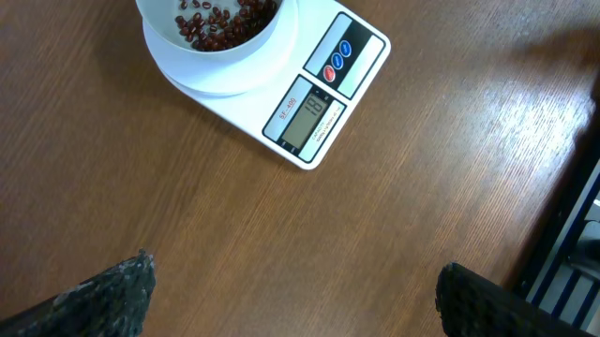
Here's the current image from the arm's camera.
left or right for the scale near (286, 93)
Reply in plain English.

My answer: left.

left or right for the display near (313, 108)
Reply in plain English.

My answer: right.

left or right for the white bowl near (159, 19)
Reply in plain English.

My answer: left.

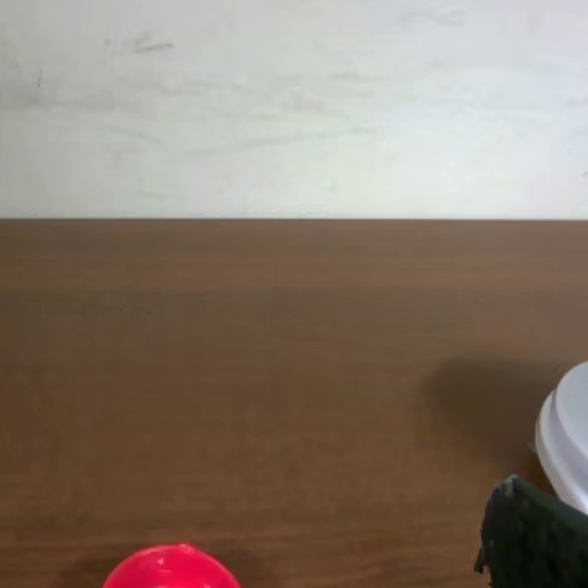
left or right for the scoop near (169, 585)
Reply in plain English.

My answer: left.

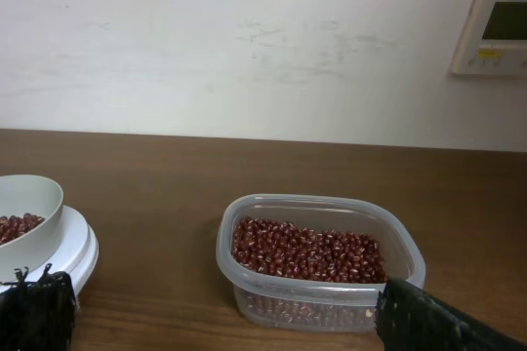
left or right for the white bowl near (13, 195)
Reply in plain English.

My answer: left.

